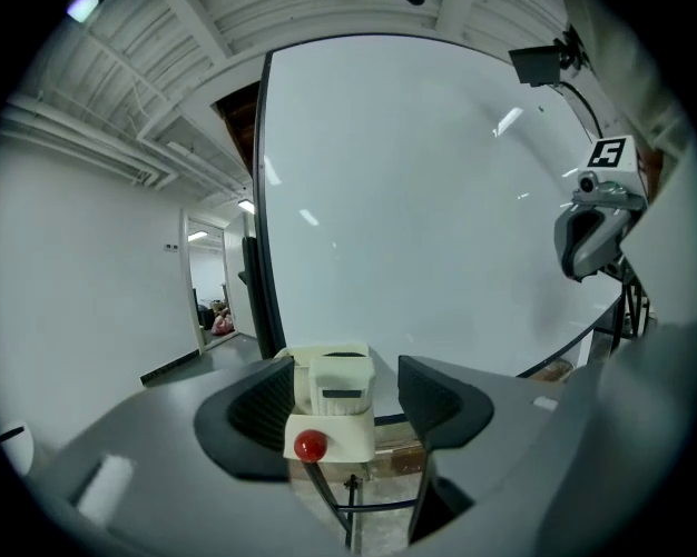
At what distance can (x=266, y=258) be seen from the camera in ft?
0.737

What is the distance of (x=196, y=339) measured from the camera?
175.1cm

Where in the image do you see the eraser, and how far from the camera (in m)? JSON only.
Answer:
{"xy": [342, 385], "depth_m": 0.120}

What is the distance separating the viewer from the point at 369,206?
21.6 centimetres

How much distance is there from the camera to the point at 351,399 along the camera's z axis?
0.401ft

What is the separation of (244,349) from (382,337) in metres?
2.545

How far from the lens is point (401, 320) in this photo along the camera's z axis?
0.220 metres

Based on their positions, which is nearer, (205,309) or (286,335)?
(286,335)

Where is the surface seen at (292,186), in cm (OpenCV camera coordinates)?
(-8.1, -13.5, 22.0)

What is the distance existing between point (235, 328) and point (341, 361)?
3454 millimetres

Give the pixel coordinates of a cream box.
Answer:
(350,437)

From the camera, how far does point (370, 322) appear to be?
222 mm

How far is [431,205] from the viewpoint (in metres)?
0.211

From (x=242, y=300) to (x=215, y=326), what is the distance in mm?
939

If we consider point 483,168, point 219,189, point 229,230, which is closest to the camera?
point 483,168

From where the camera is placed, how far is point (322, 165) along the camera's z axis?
0.711 ft

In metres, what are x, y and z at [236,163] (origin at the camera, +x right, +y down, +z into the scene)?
(-1.409, -1.462, 1.644)

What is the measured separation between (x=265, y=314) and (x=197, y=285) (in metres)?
4.301

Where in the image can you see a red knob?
(312, 446)
